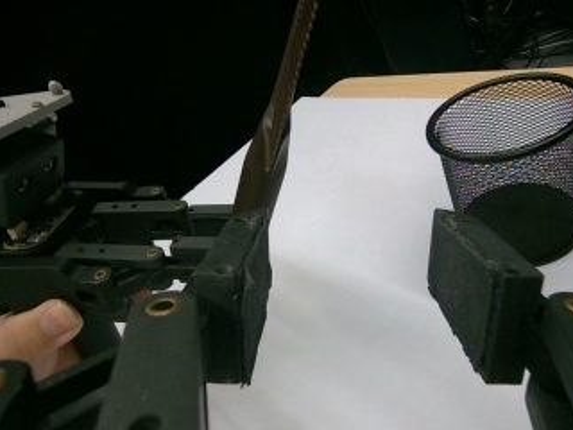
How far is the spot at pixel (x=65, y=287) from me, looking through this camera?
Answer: 6.8 in.
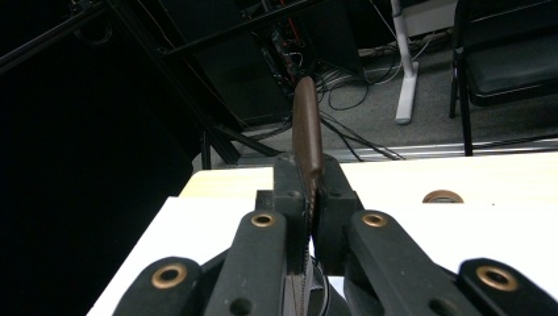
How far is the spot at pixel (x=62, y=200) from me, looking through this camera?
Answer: 42.5 in.
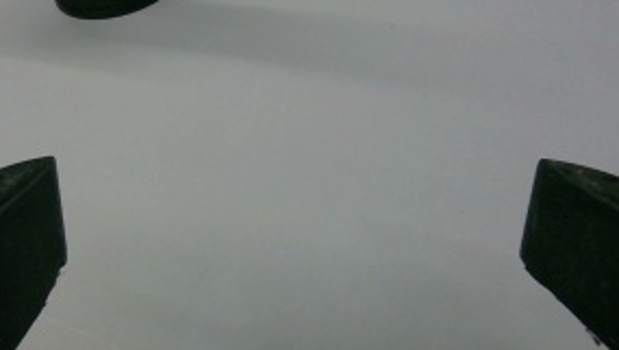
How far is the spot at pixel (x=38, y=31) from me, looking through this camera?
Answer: 10.3 in.
